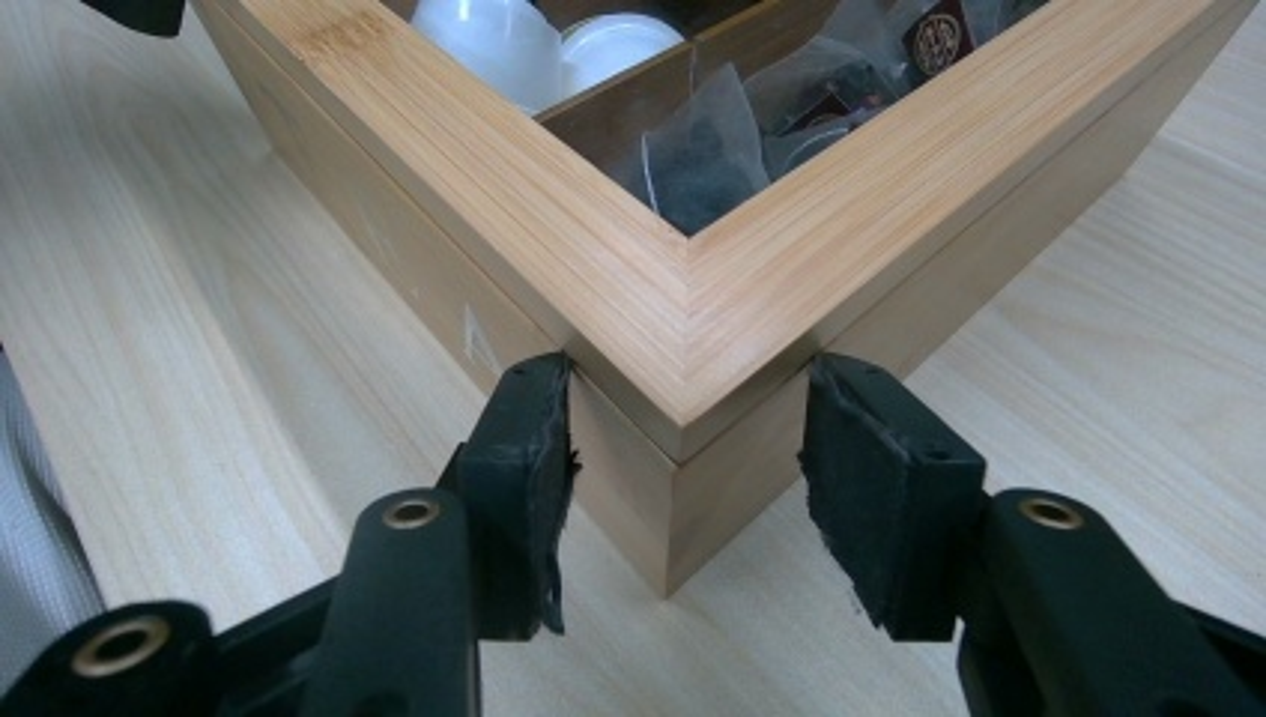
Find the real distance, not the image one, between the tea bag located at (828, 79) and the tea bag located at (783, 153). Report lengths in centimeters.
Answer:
2.7 cm.
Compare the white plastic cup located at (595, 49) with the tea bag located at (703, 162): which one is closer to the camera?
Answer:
The tea bag.
